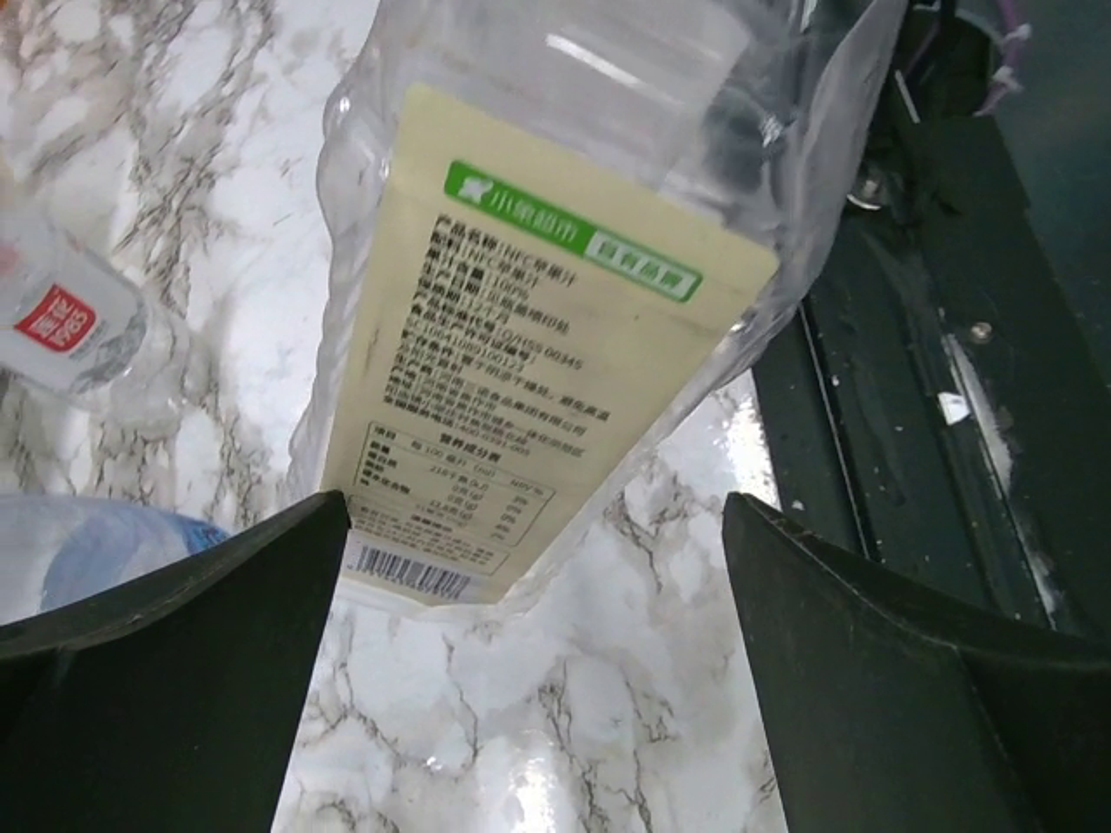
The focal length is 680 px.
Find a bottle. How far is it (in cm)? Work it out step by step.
Position in the image: (82, 334)
Edge pixels: (23, 373), (112, 268)
Size in the image = sqrt((112 - 23)^2 + (373 - 268)^2) = 138 px
Actual size ≈ 5.8 cm
Distance from the camera = focal length * actual size / size in the image = 680 * 5.8 / 138 = 28.6 cm
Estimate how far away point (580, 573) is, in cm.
31.3
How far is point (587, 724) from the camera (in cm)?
28.8
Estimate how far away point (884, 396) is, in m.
0.33
